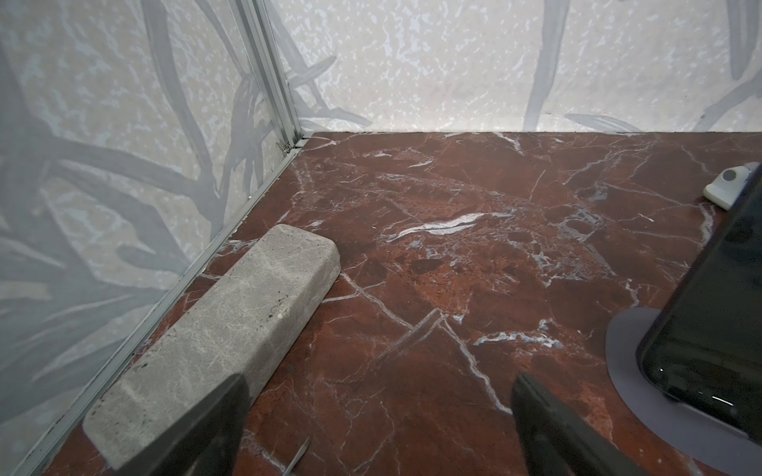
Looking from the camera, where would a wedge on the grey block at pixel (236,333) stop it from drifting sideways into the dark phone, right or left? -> Right.
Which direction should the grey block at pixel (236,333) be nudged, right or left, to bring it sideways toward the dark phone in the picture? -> Right.
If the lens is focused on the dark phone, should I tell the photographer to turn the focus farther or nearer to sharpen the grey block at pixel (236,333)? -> Farther.
